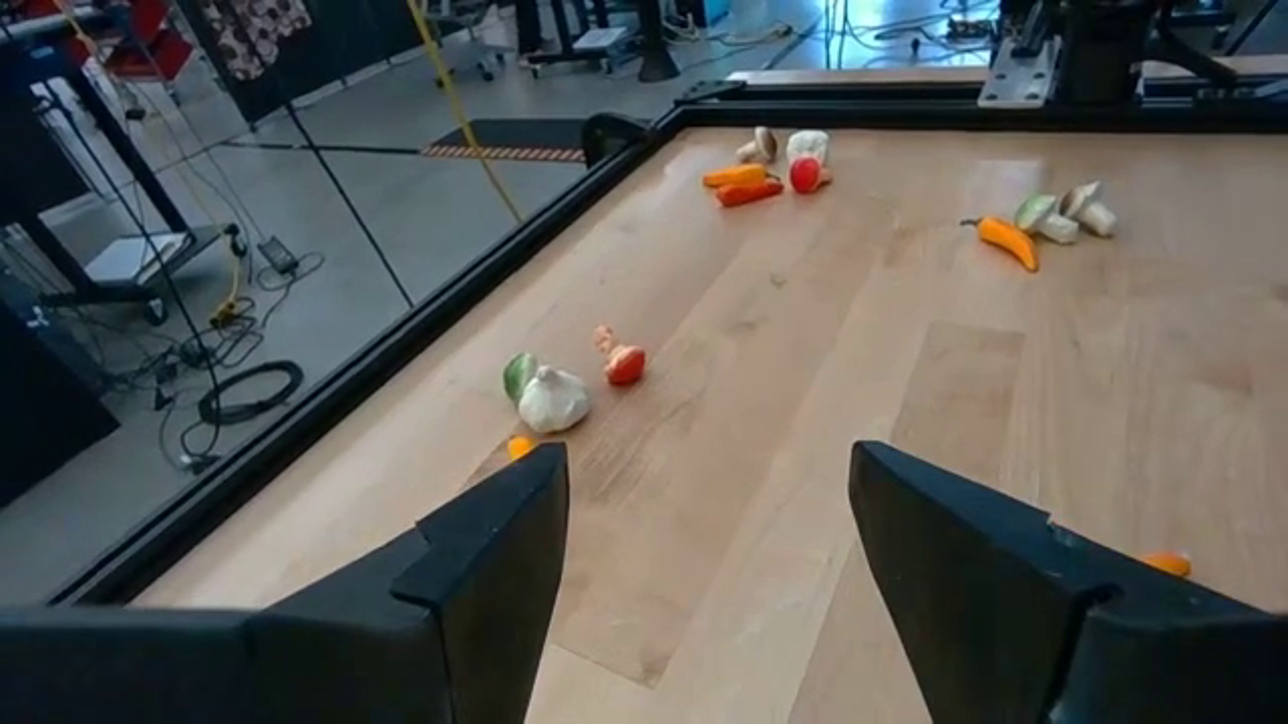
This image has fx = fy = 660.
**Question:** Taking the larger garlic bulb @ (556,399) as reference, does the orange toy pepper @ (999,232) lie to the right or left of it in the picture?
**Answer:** right

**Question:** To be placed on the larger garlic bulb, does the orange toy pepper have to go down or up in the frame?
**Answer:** down

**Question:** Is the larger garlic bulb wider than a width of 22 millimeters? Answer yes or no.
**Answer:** yes

